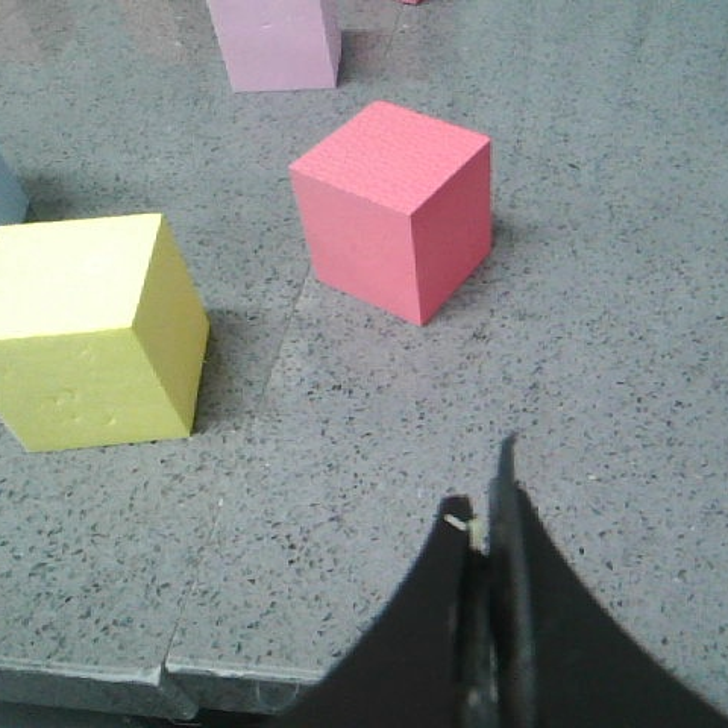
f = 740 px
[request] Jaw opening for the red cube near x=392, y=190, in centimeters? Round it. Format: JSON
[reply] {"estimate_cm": 9}
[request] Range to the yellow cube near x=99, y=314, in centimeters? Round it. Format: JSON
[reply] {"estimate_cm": 25}
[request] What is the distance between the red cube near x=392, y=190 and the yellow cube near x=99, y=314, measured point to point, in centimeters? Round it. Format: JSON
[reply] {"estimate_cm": 11}
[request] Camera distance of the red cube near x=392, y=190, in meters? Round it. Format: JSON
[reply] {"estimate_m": 0.29}
